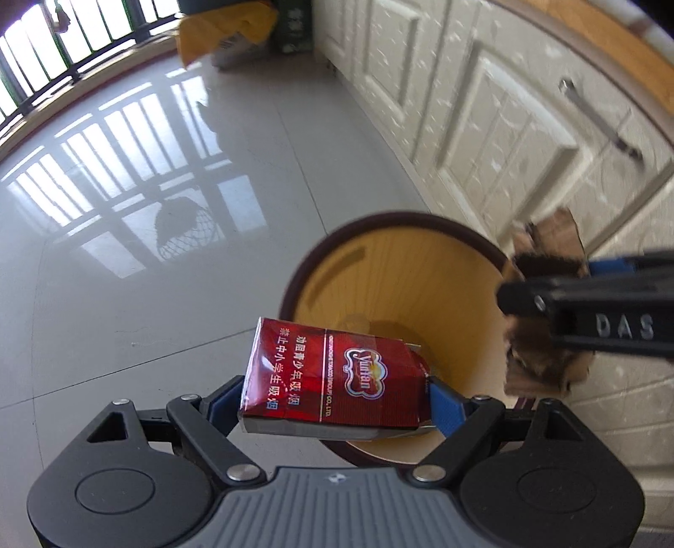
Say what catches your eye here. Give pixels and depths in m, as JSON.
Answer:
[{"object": "red cigarette pack", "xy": [333, 375], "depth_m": 0.126}, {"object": "round bin", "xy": [405, 269], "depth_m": 0.385}]

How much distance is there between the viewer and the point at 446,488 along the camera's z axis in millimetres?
57

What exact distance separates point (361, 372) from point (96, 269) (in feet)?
2.458

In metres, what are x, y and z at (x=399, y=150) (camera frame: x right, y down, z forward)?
(0.141, -0.348, 0.629)

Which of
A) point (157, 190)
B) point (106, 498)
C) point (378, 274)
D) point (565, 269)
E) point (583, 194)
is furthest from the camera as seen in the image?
point (157, 190)

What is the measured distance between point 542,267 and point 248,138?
797mm

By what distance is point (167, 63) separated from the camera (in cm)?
98.0

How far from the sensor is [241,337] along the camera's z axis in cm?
53.2

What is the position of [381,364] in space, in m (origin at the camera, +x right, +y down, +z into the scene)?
(0.020, 0.025, 0.134)

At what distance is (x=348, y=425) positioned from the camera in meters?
0.115

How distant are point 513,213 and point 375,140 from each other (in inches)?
19.01

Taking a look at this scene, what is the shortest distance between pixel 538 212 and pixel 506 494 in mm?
364

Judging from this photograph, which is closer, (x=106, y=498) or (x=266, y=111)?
(x=106, y=498)

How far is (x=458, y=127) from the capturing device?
0.392 meters

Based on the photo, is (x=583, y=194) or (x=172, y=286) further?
(x=172, y=286)

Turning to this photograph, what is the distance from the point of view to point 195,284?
56.9 cm

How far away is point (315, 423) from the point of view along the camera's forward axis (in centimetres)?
11.2

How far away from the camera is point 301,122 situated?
740 mm
